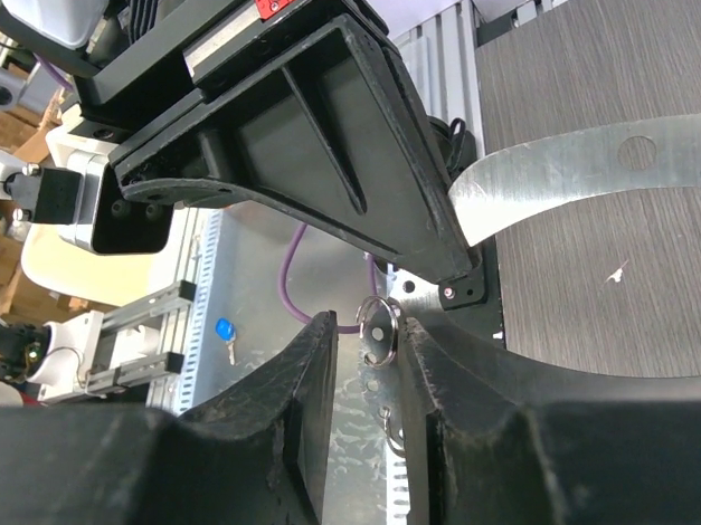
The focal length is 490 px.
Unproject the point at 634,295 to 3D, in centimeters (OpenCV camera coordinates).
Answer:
(22.1, 2.6, 36.4)

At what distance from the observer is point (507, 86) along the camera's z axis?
51.9 centimetres

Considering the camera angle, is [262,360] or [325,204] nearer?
[325,204]

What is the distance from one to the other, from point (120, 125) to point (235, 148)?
0.039 meters

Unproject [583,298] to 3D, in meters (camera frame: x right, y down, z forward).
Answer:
(0.192, 0.030, 0.389)

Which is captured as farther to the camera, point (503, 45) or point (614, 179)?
point (503, 45)

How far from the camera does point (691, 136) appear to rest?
120 mm

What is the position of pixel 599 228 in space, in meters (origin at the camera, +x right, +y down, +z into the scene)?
(0.212, -0.029, 0.399)

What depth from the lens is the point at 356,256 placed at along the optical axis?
57.9 centimetres

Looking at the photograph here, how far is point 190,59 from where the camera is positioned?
143mm

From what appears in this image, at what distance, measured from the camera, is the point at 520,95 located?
0.503m

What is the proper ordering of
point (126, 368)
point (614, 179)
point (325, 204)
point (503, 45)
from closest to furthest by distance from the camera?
point (614, 179)
point (325, 204)
point (503, 45)
point (126, 368)

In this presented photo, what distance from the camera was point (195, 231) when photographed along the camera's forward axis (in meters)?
0.854

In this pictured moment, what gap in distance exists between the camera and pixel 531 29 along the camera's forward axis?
1.726 ft

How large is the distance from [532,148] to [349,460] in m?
0.420

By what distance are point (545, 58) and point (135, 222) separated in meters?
0.457

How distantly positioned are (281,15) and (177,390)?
68.4 centimetres

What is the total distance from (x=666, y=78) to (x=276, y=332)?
49.5 cm

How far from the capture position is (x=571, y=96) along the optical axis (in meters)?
0.461

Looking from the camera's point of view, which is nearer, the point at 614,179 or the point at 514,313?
the point at 614,179

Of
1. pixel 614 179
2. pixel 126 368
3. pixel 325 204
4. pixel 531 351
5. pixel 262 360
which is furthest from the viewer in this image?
pixel 126 368

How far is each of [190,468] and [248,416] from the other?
0.112 feet

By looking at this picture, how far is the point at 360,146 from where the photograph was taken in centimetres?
14.6
